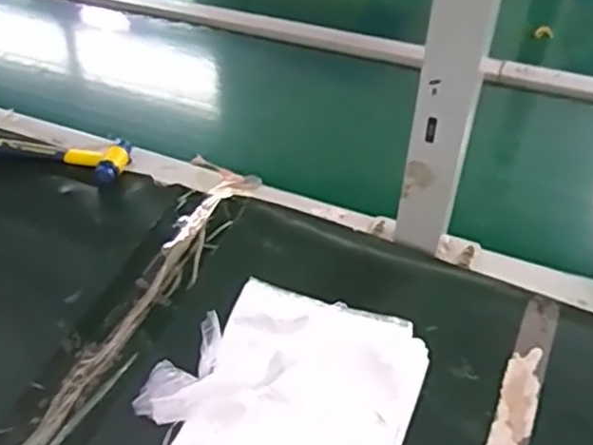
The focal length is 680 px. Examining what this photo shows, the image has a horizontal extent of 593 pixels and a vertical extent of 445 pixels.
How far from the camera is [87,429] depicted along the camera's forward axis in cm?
50.9

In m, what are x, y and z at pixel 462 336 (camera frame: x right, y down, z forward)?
(0.135, 0.094, 0.585)

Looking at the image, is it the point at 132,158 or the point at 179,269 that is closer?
the point at 179,269

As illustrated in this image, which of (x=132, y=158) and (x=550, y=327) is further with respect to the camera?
(x=132, y=158)

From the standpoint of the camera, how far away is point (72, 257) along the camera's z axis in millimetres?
649

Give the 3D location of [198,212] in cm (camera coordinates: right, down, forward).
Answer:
(-10.0, -1.0, 68.5)

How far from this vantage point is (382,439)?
1.543 feet

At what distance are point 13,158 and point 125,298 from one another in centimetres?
25.5

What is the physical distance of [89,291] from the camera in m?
0.617

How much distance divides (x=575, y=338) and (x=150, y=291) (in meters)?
0.358

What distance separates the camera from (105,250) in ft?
2.131

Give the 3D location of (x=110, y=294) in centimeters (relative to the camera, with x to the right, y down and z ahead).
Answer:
(-17.1, 6.6, 61.2)

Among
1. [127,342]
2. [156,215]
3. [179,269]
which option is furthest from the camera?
[156,215]

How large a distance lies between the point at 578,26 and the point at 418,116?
843mm

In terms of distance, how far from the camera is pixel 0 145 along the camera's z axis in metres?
0.742

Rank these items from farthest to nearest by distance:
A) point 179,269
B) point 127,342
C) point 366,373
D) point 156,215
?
1. point 156,215
2. point 179,269
3. point 127,342
4. point 366,373

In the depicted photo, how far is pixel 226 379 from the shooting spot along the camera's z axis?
0.467 metres

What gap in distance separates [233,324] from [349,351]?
89mm

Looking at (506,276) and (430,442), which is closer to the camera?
(430,442)

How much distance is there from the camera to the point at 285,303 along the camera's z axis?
1.743 ft

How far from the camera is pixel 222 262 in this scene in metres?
0.630

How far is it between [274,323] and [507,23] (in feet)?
2.800

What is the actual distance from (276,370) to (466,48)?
266 mm
